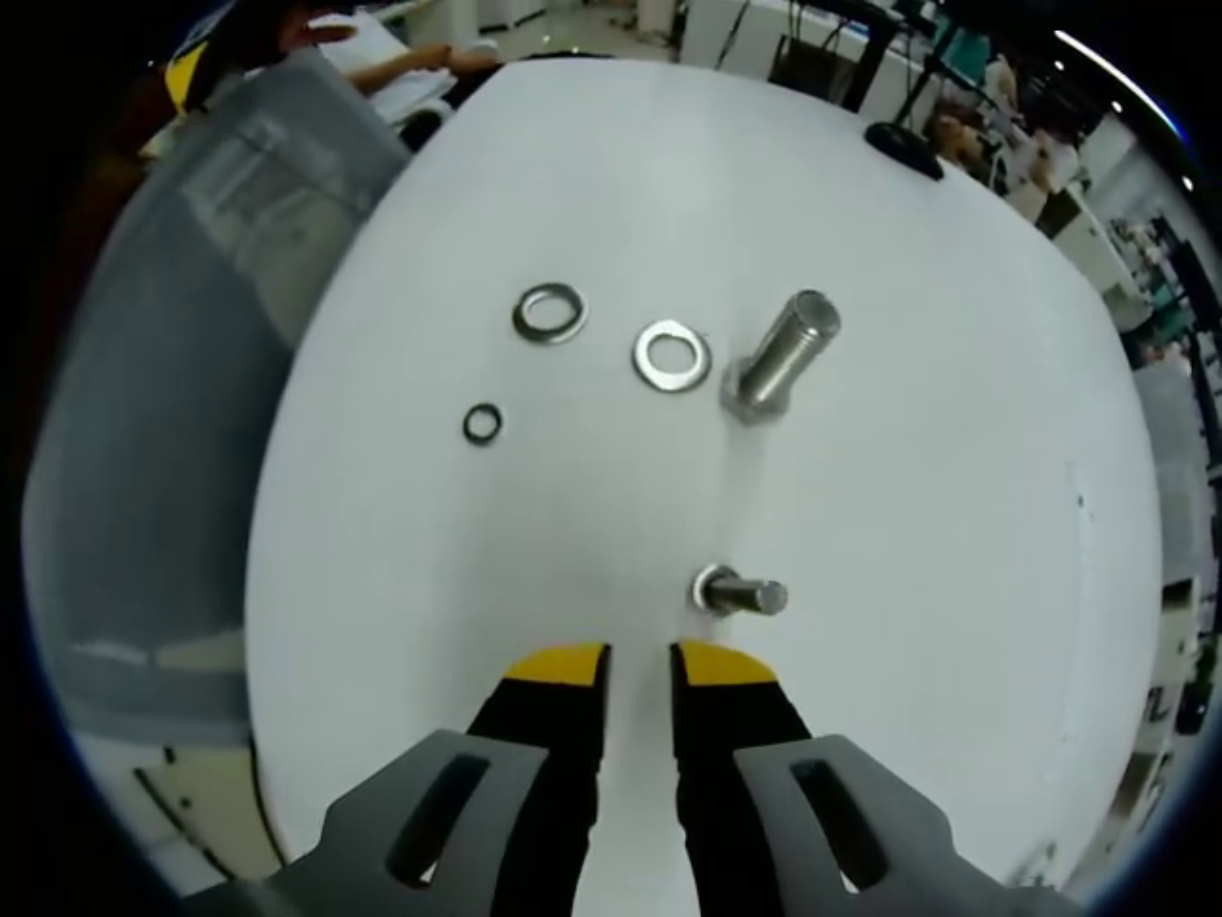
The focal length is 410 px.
To pick up the small washer seen at x=663, y=381, how wide is it across, in cm?
3.6cm
The small washer seen at x=663, y=381 — depth, in cm?
17.2cm
